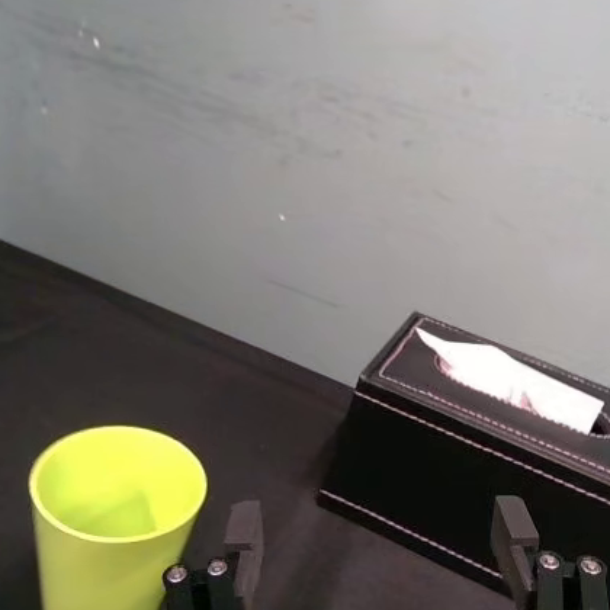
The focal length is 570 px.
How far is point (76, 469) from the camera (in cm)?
23.5
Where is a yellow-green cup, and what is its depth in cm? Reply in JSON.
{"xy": [118, 491], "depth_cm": 25.0}
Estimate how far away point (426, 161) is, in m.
0.662
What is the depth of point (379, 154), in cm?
67.9
